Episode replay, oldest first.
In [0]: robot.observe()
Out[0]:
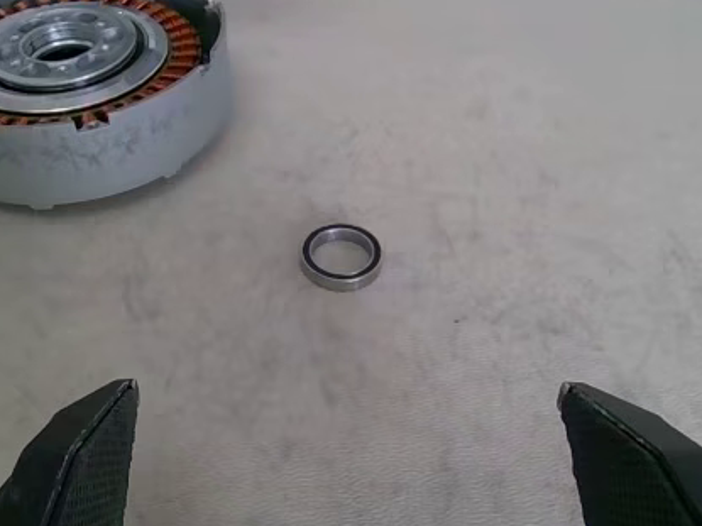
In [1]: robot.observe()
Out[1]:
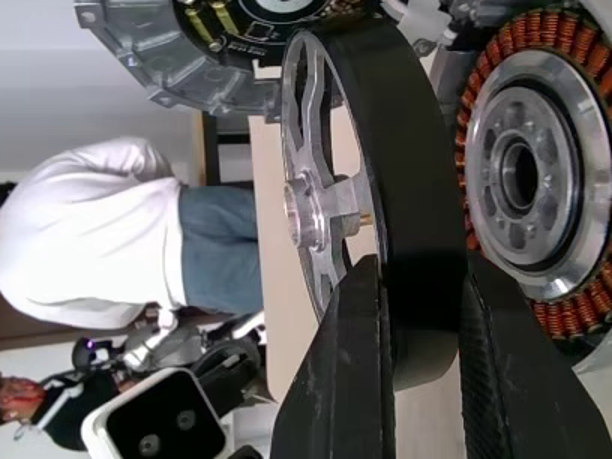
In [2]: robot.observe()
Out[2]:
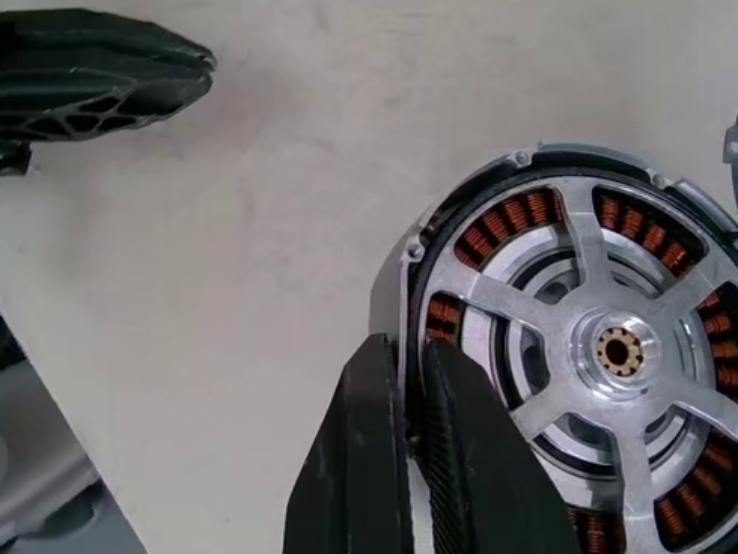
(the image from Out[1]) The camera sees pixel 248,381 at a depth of twenty-nine centimetres.
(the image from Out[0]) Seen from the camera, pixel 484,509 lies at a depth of twelve centimetres.
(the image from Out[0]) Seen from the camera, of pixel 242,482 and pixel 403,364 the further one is pixel 403,364.
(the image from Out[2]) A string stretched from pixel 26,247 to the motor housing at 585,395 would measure twenty-one centimetres.
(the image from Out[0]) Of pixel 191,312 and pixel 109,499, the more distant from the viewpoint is pixel 191,312.
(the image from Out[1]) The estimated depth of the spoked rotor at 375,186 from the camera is nine centimetres.
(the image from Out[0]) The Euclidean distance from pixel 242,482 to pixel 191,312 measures five centimetres.
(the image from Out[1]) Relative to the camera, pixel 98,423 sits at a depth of twenty-four centimetres.
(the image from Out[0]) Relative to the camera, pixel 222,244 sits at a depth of seventeen centimetres.
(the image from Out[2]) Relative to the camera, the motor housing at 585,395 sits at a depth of ten centimetres.
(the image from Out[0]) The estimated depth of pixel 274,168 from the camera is nineteen centimetres.
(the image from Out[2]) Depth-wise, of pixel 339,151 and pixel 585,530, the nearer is pixel 585,530.
